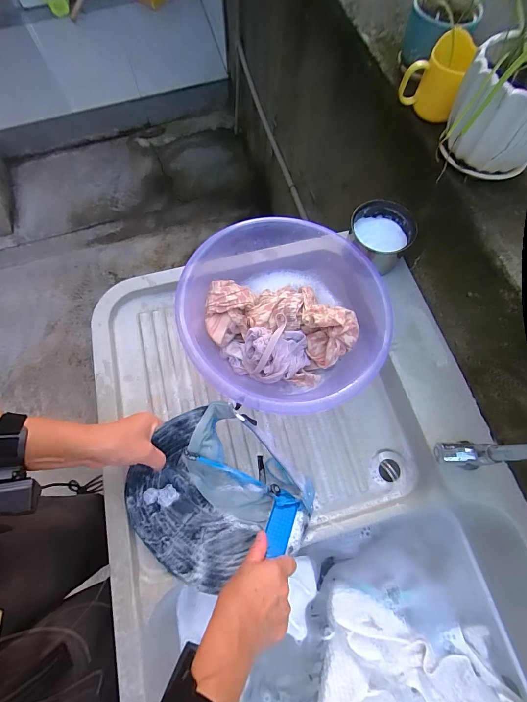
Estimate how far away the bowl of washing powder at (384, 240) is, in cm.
56.0
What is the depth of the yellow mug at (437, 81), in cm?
46.6
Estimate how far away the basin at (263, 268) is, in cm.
52.7
